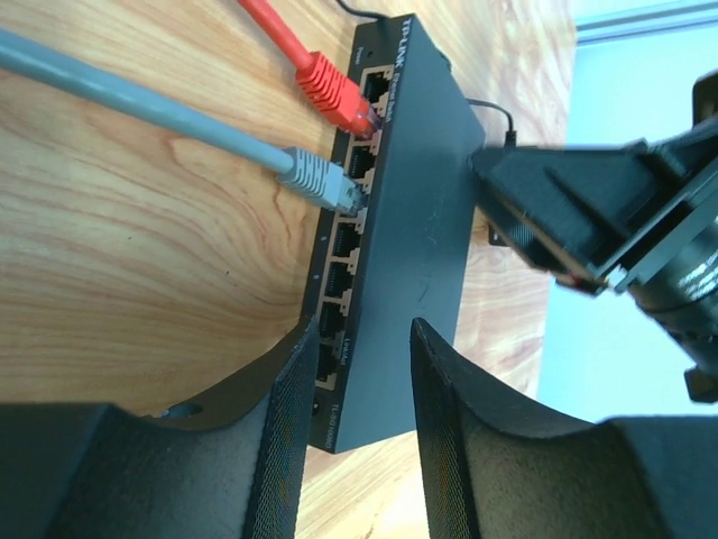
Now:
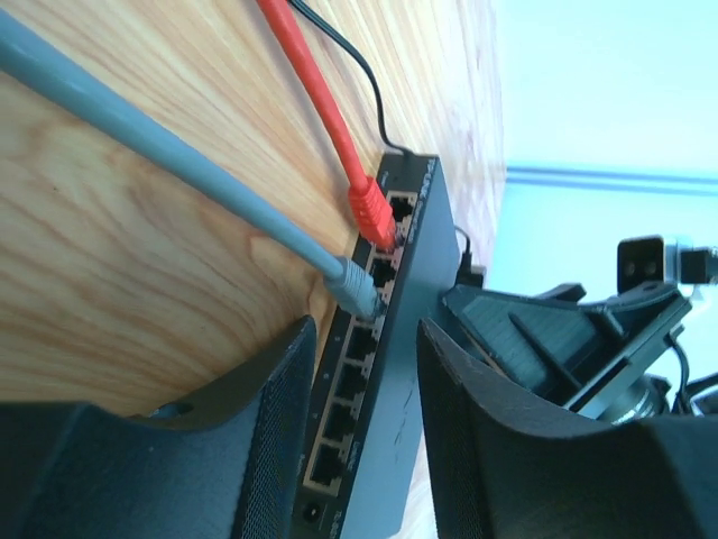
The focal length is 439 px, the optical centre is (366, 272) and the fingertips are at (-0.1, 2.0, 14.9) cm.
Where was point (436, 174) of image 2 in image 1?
[414, 36]
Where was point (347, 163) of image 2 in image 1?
[279, 40]
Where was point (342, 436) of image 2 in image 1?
[335, 333]
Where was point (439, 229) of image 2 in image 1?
[433, 103]
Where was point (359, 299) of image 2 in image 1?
[325, 192]
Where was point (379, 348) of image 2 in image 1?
[364, 241]
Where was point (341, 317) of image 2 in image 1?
[326, 216]
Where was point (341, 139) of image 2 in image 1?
[260, 13]
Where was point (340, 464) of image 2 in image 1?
[334, 360]
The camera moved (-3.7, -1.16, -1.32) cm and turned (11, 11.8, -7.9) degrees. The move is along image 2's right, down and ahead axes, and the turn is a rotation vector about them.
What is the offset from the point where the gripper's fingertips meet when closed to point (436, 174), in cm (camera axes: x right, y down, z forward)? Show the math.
In image 1: (414, 36)
Lens distortion: small
Corrected for the turn = (414, 36) rotated by (-11, -11.8, 7.9) degrees = (347, 139)
Shift in x = 347 - 436 = -89 px
Pixels from centre = 347 - 366 = -19 px
Depth = (focal length · move right - pixels from centre · move ahead) / shift = (439 · (-3.7) - (-19) · (-1.32)) / (-89) = (-1624.3 - 25.08) / (-89) = -1649.38 / (-89) = 18.5 cm
Right of the camera = (x - centre x) · depth / focal length = (436 - 366) · 18.5 / 439 = 2.9 cm
Down from the camera = (y - centre y) · depth / focal length = (174 - 272) · 18.5 / 439 = -4.1 cm
Offset = (right, down, depth) - fingertips = (2.9, -4.1, 18.5) - (-0.1, 2.0, 14.9) = (3.0, -6.1, 3.6) cm
If I closed now, would that point be between the fingertips? no
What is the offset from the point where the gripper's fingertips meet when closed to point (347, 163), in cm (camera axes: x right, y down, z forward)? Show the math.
In image 1: (279, 40)
Lens distortion: small
Corrected for the turn = (279, 40) rotated by (-11, -11.8, 7.9) degrees = (218, 114)
Shift in x = 218 - 347 = -129 px
Pixels from centre = 218 - 366 = -148 px
Depth = (focal length · move right - pixels from centre · move ahead) / shift = (439 · (-3.7) - (-148) · (-1.32)) / (-129) = (-1624.3 - 195.36) / (-129) = -1819.66 / (-129) = 14.1 cm
Right of the camera = (x - centre x) · depth / focal length = (347 - 366) · 14.1 / 439 = -0.6 cm
Down from the camera = (y - centre y) · depth / focal length = (163 - 272) · 14.1 / 439 = -3.5 cm
Offset = (right, down, depth) - fingertips = (-0.6, -3.5, 14.1) - (-0.1, 2.0, 14.9) = (-0.5, -5.5, -0.8) cm
If I closed now, would that point be between the fingertips? no
